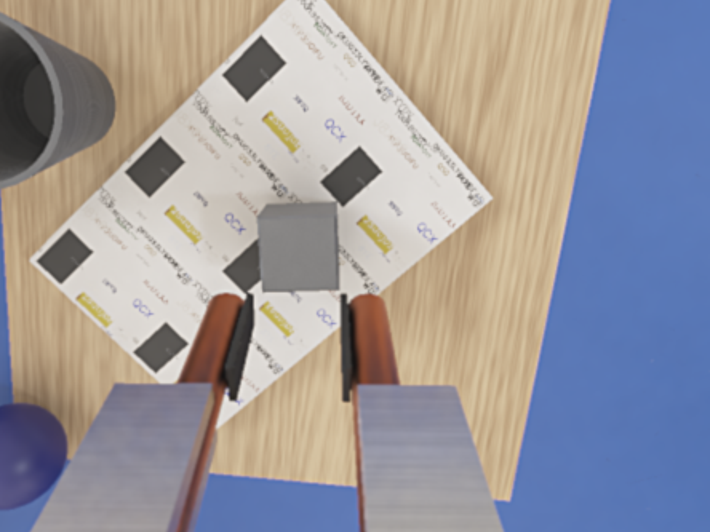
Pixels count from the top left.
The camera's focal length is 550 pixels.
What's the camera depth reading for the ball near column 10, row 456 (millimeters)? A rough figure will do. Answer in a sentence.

The distance from the camera to the ball near column 10, row 456 comes out to 279 mm.

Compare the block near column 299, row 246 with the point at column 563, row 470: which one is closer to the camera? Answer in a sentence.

Weighing the block near column 299, row 246 against the point at column 563, row 470 for camera distance, the nearer is the block near column 299, row 246.

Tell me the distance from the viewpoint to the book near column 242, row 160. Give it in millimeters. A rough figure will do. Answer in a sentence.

The distance between the lens and the book near column 242, row 160 is 278 mm.

